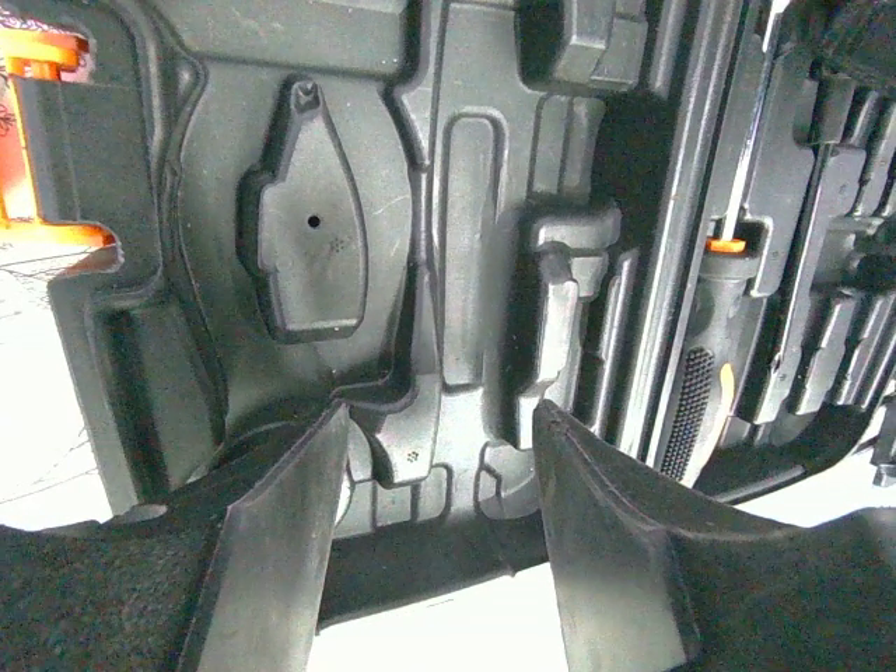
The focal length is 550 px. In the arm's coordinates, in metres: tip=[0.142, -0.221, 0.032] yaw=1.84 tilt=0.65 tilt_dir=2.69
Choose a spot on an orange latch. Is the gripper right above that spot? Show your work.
Orange latch: at (32, 55)
Where the gripper would land: (432, 405)
Offset right in the picture ≈ -0.071 m
Offset up in the picture ≈ 0.084 m
Picture right, in the arm's axes = (cos(yaw), sin(yaw)) = (cos(1.84), sin(1.84)) = (-0.266, 0.964)
Picture up, in the arm's axes = (-sin(yaw), cos(yaw)) = (-0.964, -0.266)
Move = offset right × picture right + offset up × picture up = -0.071 × (-0.266, 0.964) + 0.084 × (-0.964, -0.266) = (-0.062, -0.091) m
Target = tip + move = (0.142, -0.221) + (-0.062, -0.091) = (0.080, -0.312) m
Length of the move = √((-0.062)² + (-0.091)²) = 0.110 m
Lined up (within 0.02 m)? 0.110 ≥ 0.02, so no
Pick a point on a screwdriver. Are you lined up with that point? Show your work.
Screwdriver: at (704, 388)
Where the gripper would land: (432, 405)
Offset right in the picture ≈ 0.093 m
Offset up in the picture ≈ -0.009 m, after correcting for the viewing angle (in raw pixels, the point is above the landing spot)
Picture right, in the arm's axes = (cos(yaw), sin(yaw)) = (cos(1.84), sin(1.84)) = (-0.266, 0.964)
Picture up, in the arm's axes = (-sin(yaw), cos(yaw)) = (-0.964, -0.266)
Move = offset right × picture right + offset up × picture up = 0.093 × (-0.266, 0.964) + (-0.009) × (-0.964, -0.266) = (-0.016, 0.092) m
Target = tip + move = (0.142, -0.221) + (-0.016, 0.092) = (0.126, -0.129) m
Length of the move = √((-0.016)² + 0.092²) = 0.093 m
Lined up (within 0.02 m)? 0.093 ≥ 0.02, so no
